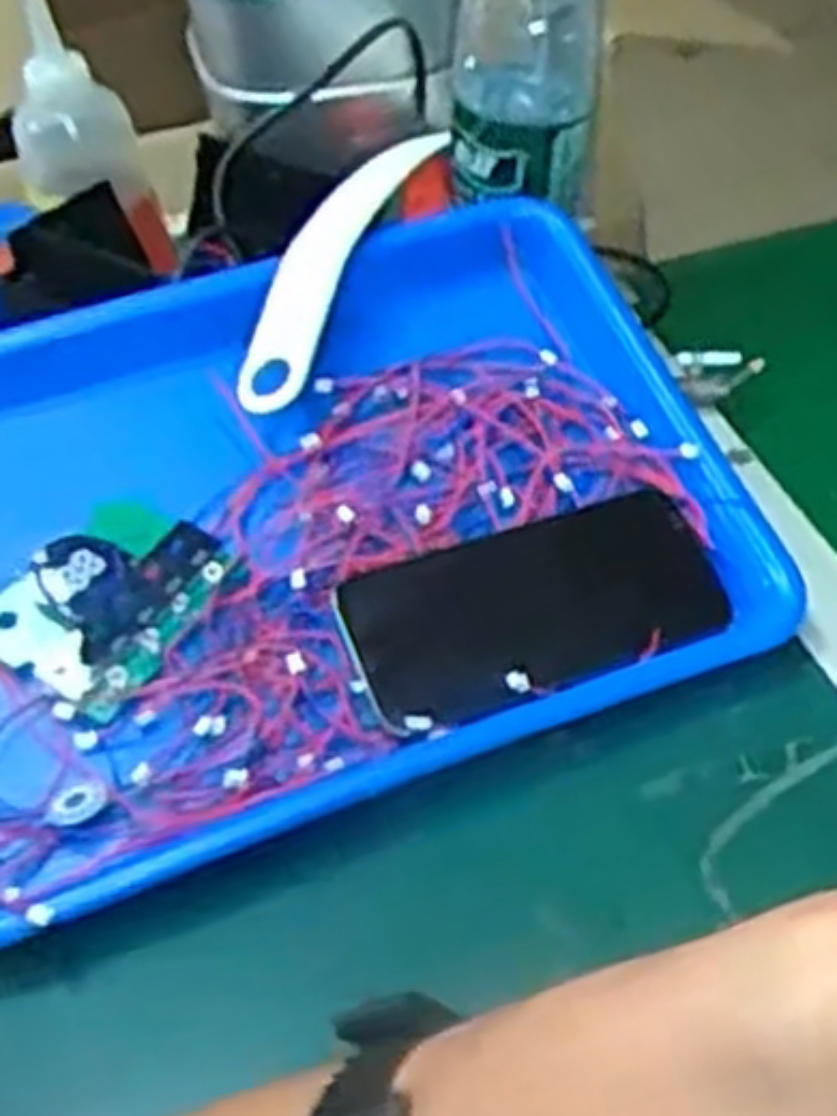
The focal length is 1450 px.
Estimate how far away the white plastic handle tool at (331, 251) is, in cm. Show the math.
Edge pixels: (413, 137), (250, 414)
Actual size across the view: about 14.3 cm
Size in pixels = sqrt((413 - 250)^2 + (414 - 137)^2) = 321 px
Depth = focal length * actual size / size in pixels = 1450 * 14.3 / 321 = 64.6 cm
